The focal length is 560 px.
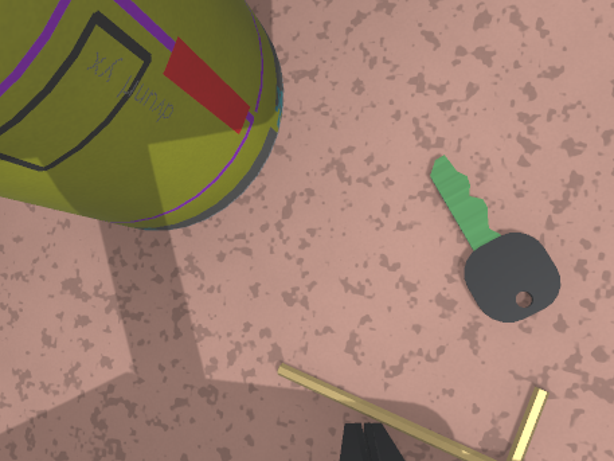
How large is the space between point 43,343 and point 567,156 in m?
0.16

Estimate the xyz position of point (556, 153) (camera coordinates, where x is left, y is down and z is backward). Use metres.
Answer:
(-0.062, -0.019, -0.142)

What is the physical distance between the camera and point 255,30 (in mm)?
140

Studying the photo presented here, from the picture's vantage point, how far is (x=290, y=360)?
0.15m

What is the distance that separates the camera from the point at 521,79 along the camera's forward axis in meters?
0.15

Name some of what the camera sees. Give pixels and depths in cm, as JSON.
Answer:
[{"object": "can", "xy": [67, 69], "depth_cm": 8.1}, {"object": "hex key", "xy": [429, 436], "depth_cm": 13.8}]

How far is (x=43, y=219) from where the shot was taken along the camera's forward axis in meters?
0.18

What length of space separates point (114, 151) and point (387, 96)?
8.0 centimetres

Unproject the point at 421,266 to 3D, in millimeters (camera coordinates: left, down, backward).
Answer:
(-30, 10, -147)

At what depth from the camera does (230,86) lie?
0.12 m

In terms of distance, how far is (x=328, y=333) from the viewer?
0.15 metres

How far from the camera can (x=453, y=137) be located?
0.15 meters

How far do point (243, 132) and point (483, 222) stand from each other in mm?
63

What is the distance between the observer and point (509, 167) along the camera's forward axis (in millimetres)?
145
